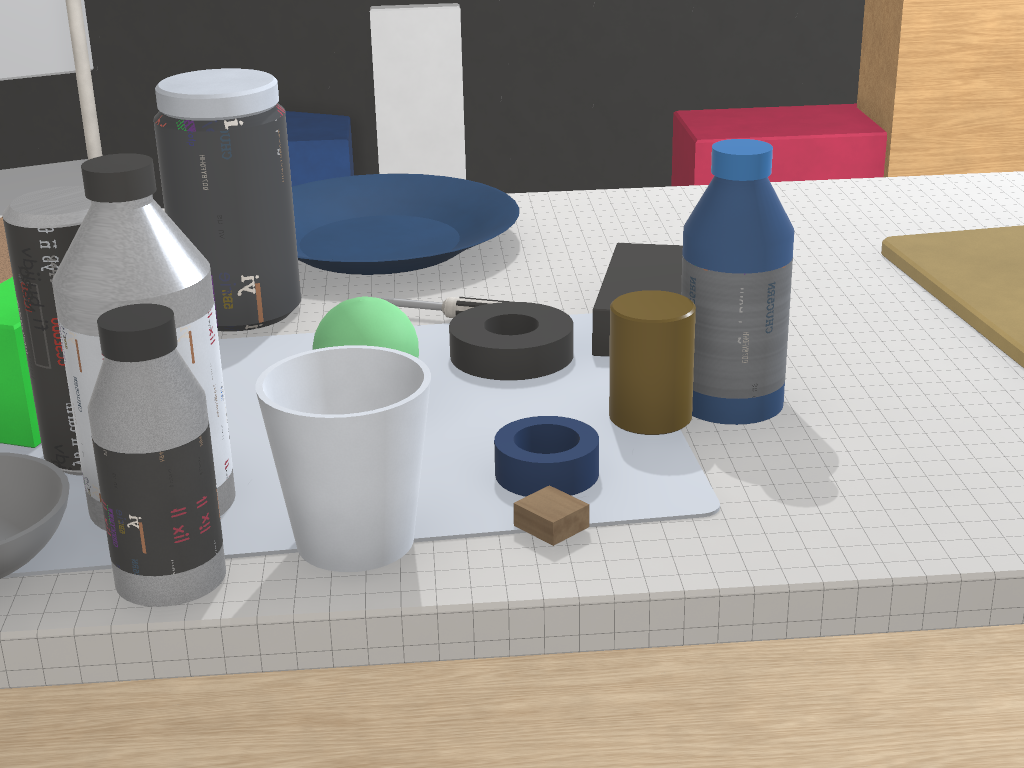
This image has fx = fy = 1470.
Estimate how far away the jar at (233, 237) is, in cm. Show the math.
True span ≈ 15.6 cm
Edge pixels: (213, 69), (245, 330)
Apparent span = √((245 − 213)² + (330 − 69)²) = 263 px
Depth = focal length × true span / apparent span = 1470 × 15.6 / 263 = 87.2 cm
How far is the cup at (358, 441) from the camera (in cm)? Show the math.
True span ≈ 10.0 cm
Edge pixels: (334, 347), (390, 563)
Apparent span = √((390 − 334)² + (563 − 347)²) = 223 px
Depth = focal length × true span / apparent span = 1470 × 10.0 / 223 = 65.9 cm
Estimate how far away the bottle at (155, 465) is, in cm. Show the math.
True span ≈ 12.7 cm
Edge pixels: (132, 304), (175, 604)
Apparent span = √((175 − 132)² + (604 − 304)²) = 303 px
Depth = focal length × true span / apparent span = 1470 × 12.7 / 303 = 61.6 cm
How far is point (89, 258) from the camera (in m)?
0.625
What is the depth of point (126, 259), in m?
0.623
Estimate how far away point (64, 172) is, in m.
2.820
